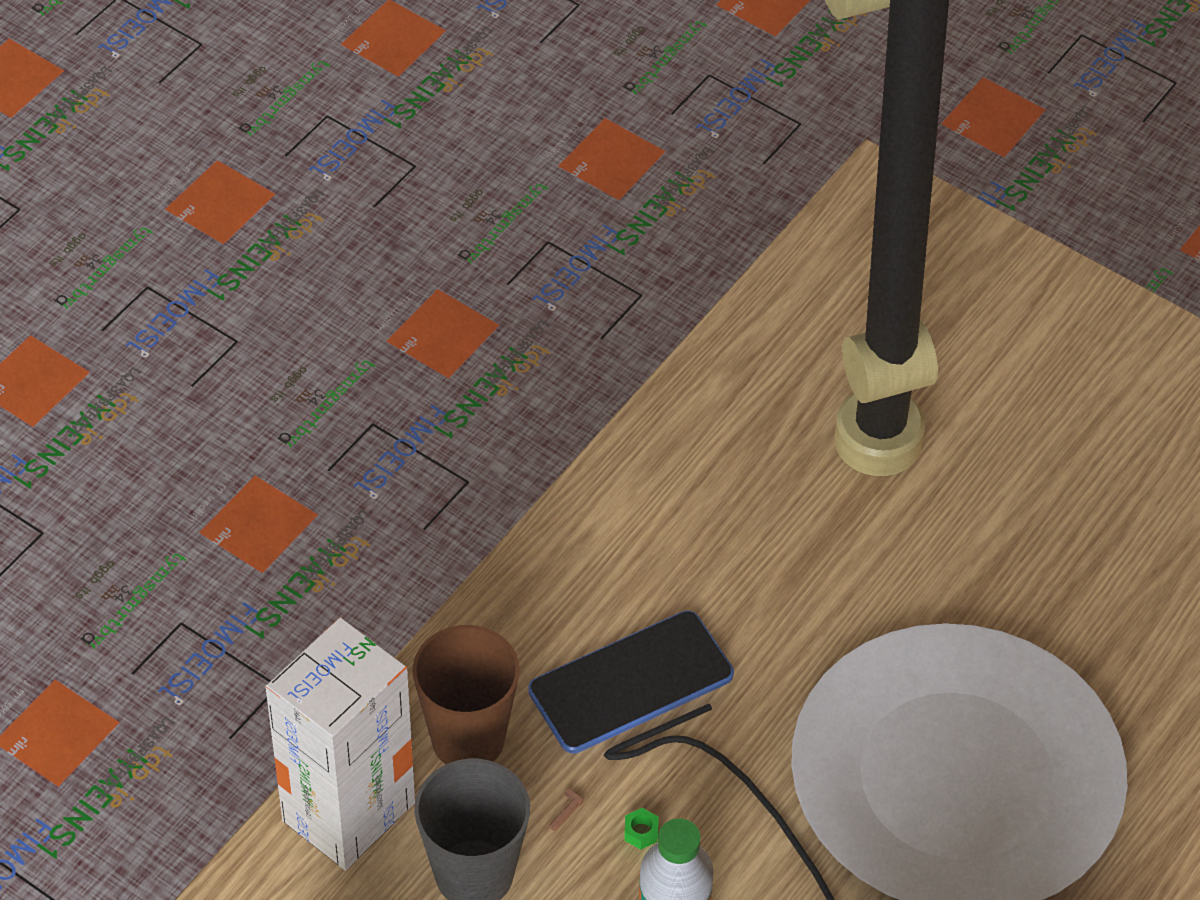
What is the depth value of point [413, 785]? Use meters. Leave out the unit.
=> 2.47
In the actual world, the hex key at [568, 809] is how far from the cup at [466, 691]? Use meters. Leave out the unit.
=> 0.13
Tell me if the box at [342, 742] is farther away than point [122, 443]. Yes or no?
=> no
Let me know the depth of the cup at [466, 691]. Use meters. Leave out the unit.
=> 2.53
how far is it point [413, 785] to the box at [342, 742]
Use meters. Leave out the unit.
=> 0.17
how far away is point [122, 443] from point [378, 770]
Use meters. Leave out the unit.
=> 1.24
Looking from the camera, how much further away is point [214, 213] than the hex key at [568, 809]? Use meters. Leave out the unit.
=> 1.27
